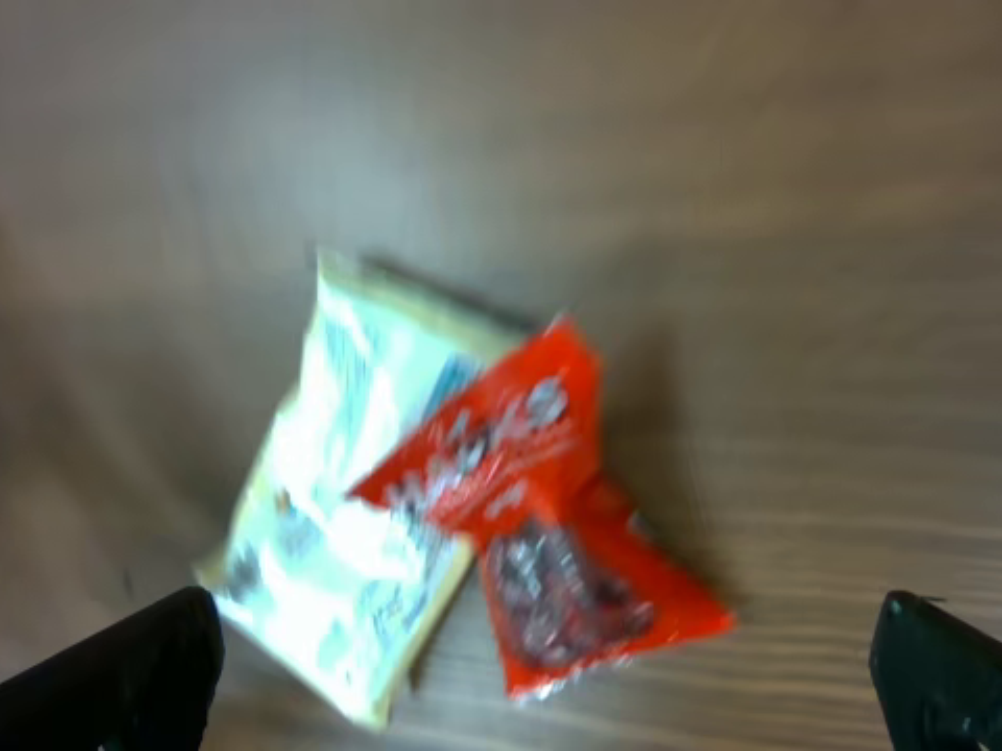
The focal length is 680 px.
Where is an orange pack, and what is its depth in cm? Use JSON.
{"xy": [495, 470], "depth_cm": 26.4}
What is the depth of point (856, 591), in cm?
27.8
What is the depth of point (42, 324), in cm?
43.9
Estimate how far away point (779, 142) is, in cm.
27.0
